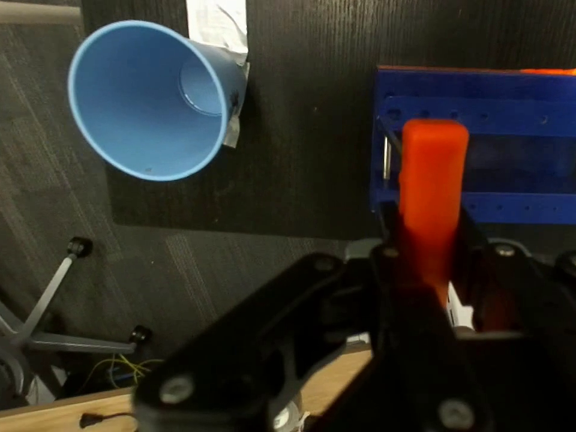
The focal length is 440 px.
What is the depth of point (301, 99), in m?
0.405
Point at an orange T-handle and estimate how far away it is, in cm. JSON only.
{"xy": [435, 138], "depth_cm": 13.3}
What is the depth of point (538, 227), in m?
0.433
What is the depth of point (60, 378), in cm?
160.6
